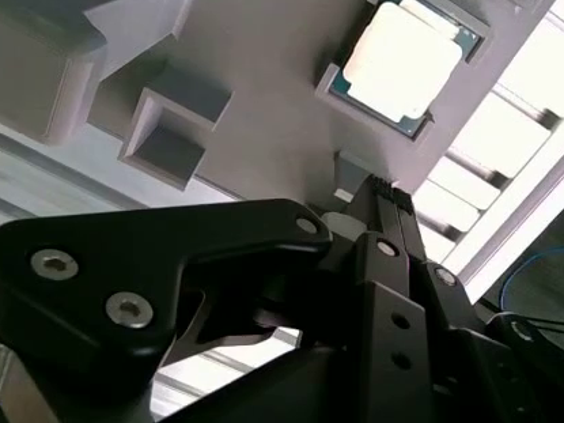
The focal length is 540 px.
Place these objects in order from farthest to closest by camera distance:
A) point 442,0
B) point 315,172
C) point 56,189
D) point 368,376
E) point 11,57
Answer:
point 56,189, point 315,172, point 442,0, point 11,57, point 368,376

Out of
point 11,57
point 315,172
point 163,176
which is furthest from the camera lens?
point 315,172

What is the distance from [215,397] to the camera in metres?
0.07

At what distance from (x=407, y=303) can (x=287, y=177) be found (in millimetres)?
193

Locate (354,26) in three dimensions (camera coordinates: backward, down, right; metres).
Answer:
(-0.250, -0.084, 0.033)

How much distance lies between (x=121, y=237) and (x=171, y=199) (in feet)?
0.72

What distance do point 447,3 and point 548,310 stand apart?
1338 mm

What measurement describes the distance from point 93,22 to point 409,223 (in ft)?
0.33

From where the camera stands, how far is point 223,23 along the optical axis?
25.6 centimetres

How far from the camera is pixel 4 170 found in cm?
31.0

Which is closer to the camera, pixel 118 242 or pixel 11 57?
pixel 118 242

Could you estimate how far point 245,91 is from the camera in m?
0.27

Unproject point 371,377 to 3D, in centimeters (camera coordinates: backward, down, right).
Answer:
(-7.7, 2.4, 1.3)

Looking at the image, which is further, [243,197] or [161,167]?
[243,197]

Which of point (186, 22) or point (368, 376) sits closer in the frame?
point (368, 376)

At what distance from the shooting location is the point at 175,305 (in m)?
0.08

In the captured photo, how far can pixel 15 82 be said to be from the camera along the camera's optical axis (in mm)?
130

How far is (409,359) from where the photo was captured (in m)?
0.09

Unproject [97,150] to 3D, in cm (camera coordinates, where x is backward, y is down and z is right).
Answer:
(-29.9, -3.2, -9.8)

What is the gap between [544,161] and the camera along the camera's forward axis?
27.8 centimetres

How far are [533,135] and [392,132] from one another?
3.07 inches

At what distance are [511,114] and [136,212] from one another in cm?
22.7

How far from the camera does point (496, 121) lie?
0.27m
